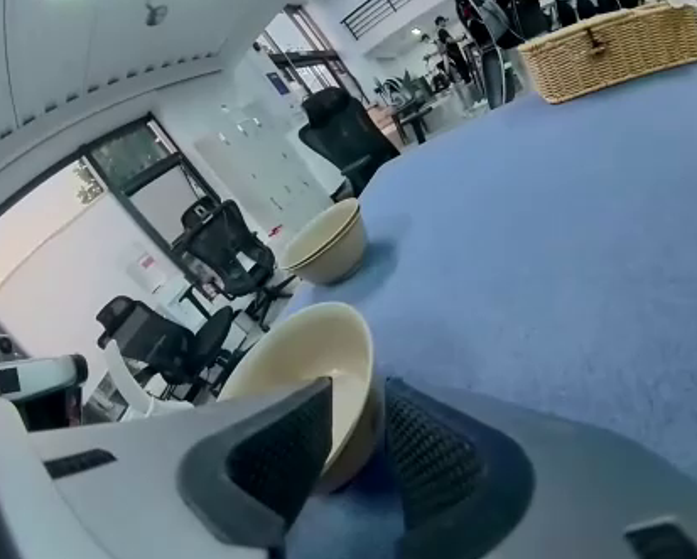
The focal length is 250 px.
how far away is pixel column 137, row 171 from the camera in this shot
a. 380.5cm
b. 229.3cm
b

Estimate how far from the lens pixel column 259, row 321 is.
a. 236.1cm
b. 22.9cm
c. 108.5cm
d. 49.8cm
a

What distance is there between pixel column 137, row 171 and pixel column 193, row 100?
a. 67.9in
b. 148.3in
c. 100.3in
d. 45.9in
d

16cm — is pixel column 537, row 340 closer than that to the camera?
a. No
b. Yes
b

